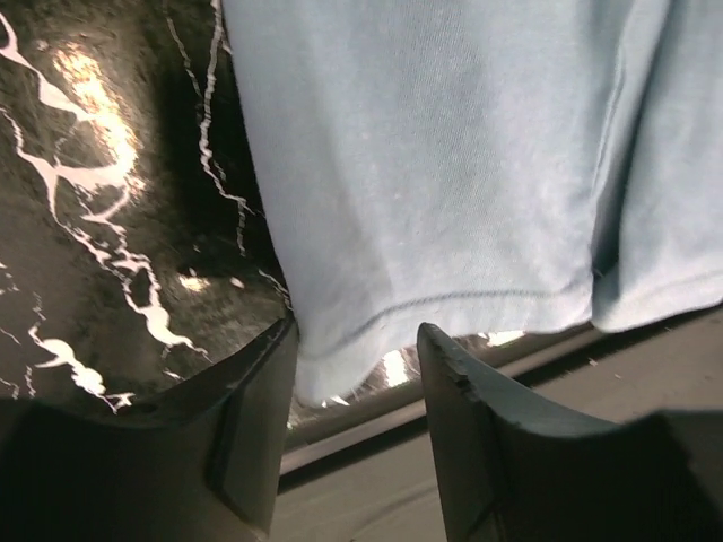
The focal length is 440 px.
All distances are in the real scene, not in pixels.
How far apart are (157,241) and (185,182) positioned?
0.022 metres

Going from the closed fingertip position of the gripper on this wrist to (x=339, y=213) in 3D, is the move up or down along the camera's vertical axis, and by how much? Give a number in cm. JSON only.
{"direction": "up", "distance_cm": 4.0}

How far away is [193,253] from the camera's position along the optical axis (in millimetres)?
145

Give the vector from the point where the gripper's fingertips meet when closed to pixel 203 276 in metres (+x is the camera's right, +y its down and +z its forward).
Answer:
(-0.052, -0.019, 0.001)

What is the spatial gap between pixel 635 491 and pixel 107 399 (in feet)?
0.573

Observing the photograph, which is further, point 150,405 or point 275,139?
point 275,139

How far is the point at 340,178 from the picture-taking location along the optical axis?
141mm

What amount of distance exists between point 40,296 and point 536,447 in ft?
0.489

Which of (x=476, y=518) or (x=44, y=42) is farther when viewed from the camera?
(x=44, y=42)

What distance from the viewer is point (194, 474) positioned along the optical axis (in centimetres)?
6.1

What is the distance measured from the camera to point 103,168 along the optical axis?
124 millimetres

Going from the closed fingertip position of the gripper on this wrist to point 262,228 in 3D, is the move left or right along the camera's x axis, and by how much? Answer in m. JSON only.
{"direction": "left", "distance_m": 0.032}

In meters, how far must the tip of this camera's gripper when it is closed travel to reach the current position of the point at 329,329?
0.015

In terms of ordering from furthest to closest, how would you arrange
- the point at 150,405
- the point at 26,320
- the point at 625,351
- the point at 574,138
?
1. the point at 625,351
2. the point at 574,138
3. the point at 26,320
4. the point at 150,405

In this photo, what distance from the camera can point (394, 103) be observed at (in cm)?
13.7

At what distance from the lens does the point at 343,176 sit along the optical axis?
0.464ft

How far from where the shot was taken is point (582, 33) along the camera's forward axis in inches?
5.66

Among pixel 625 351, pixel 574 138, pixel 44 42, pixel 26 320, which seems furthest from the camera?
pixel 625 351

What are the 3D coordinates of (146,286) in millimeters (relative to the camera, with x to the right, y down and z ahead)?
(-72, 4, 145)

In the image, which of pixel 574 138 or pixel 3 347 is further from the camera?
pixel 574 138

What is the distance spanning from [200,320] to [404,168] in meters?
0.090

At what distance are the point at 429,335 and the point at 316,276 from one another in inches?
1.76

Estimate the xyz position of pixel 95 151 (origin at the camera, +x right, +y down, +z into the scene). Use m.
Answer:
(-0.074, -0.034, 0.121)

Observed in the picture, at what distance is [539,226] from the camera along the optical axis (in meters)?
0.171

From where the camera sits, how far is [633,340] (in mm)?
249

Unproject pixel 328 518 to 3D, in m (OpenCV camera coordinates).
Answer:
(-0.019, 0.135, 0.243)

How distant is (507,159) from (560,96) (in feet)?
0.093
